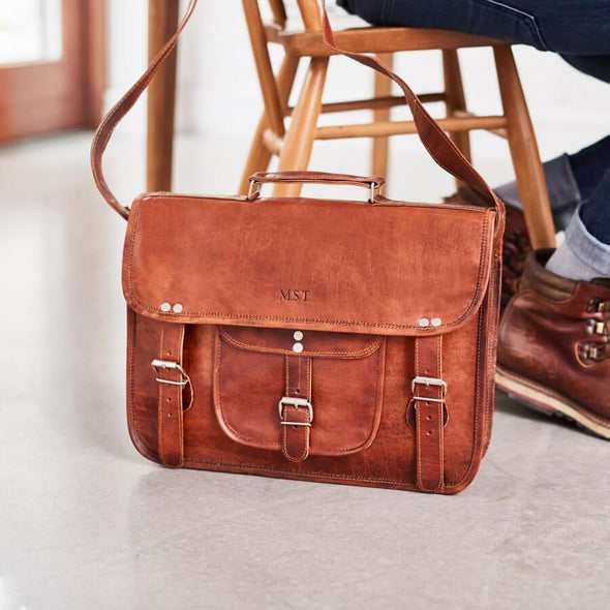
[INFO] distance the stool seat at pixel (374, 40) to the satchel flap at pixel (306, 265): 1.6 feet
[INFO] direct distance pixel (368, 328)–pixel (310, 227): 0.4 feet
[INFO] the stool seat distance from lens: 6.9 feet
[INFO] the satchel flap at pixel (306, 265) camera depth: 5.8 feet
